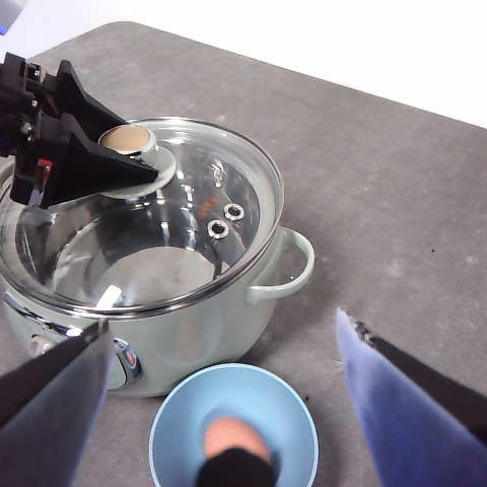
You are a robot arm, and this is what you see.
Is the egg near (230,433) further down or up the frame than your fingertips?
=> The egg near (230,433) is further down in the frame.
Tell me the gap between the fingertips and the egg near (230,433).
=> 0.246 metres in a straight line.
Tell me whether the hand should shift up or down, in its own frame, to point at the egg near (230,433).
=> It's down in the gripper's frame.
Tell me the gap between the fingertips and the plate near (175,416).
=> 0.249 metres in a straight line.
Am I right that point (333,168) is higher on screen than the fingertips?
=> Yes.
